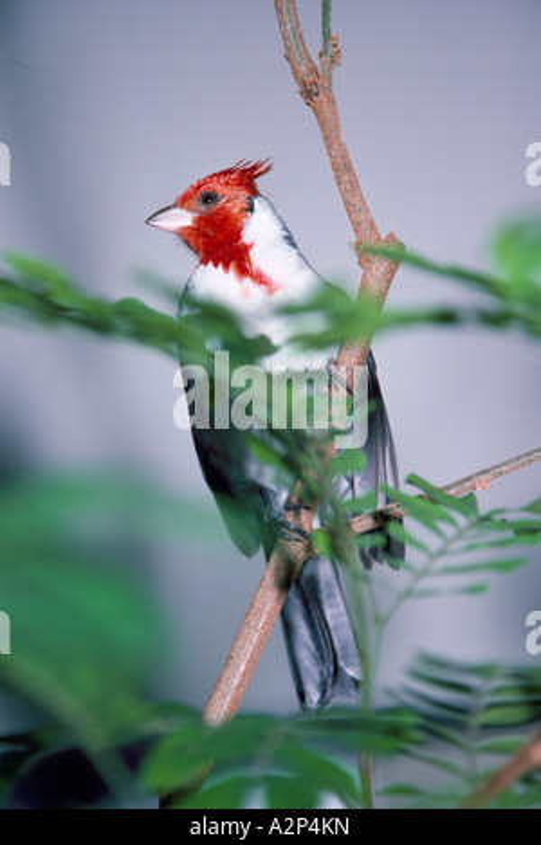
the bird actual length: 17.5 centimeters
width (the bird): 6.1 centimeters
